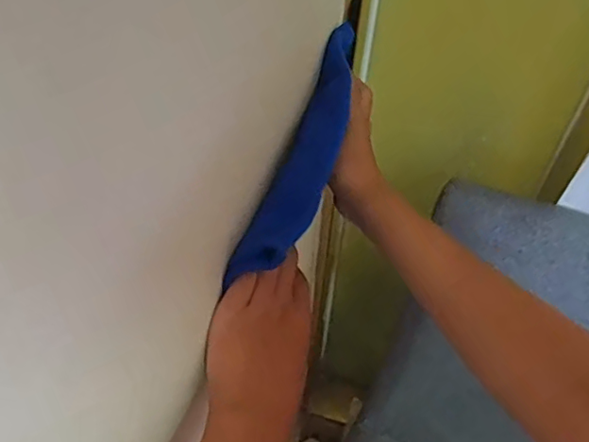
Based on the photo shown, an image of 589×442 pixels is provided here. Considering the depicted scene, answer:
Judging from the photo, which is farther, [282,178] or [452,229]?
[452,229]

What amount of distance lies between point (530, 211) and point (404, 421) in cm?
47.4

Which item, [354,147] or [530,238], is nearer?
[354,147]

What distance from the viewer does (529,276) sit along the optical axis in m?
0.687

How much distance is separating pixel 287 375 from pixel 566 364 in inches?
7.24

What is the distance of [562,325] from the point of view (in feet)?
1.260

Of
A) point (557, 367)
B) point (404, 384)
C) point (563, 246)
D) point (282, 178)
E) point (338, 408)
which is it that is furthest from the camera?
point (338, 408)

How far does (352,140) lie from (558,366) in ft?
0.811

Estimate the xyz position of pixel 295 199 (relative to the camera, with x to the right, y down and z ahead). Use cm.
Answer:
(0.1, -1.7, 46.9)

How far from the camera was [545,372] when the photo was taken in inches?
14.75

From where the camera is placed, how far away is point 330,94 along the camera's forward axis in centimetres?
52.2

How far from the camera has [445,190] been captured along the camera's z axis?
721 mm

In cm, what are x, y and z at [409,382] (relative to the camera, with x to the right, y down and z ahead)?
(19.4, 27.3, 96.1)

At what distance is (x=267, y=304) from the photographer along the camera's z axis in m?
0.405

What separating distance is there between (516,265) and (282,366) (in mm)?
405

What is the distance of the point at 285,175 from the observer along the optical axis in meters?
0.481

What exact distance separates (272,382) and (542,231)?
0.422 metres

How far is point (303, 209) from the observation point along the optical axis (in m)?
0.467

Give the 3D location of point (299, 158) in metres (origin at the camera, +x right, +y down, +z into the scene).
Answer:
(0.004, -0.054, 0.493)

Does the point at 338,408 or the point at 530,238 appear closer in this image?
the point at 530,238

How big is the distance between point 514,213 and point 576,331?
0.309 m

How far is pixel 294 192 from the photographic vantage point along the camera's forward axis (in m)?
0.473

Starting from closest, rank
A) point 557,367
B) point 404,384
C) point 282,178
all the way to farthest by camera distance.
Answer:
point 557,367, point 282,178, point 404,384
